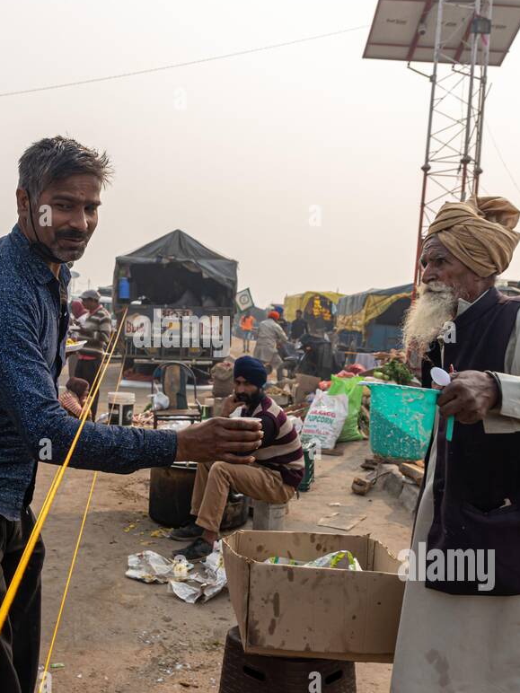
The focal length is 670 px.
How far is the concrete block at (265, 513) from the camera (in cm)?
518.4
